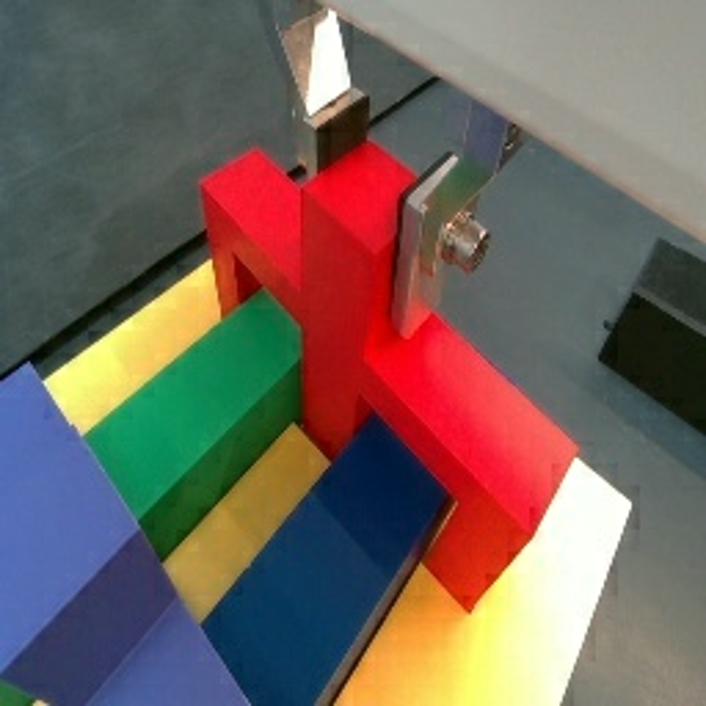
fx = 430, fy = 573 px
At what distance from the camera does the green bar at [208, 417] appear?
6.5 inches
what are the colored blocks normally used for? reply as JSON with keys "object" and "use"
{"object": "colored blocks", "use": "stacking and building structures"}
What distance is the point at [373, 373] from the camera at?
5.5 inches
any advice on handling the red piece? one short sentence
Grip it firmly by the upright middle part and lift straight up so the neighboring blocks don't get knocked.
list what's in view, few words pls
colored blocks, metal gripper fingers, dark box-like object, gray surface
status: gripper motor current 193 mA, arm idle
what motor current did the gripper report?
193 mA
